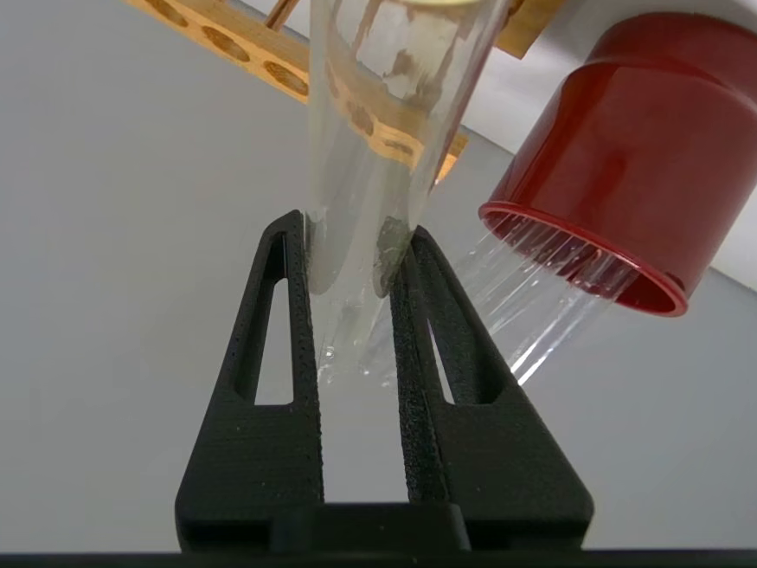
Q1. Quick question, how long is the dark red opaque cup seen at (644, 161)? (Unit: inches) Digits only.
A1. 4.3

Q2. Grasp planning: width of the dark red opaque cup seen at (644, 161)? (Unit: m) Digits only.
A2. 0.074

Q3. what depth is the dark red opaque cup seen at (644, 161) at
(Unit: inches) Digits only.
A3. 7.1

